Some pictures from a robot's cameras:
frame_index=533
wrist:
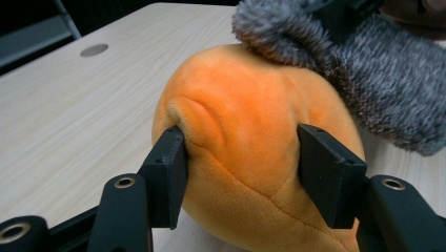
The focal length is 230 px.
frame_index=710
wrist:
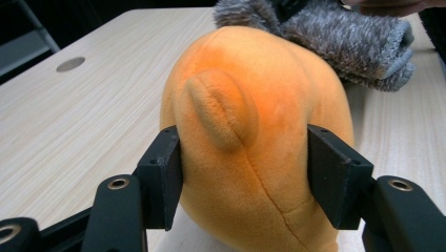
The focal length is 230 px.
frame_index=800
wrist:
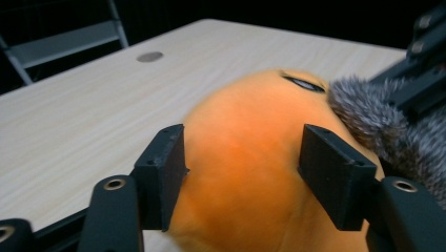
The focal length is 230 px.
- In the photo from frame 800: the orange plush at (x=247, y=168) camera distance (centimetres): 9.6
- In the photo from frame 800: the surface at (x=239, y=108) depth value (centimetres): 11.5
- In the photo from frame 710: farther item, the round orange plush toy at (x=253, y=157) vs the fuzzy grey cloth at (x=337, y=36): fuzzy grey cloth
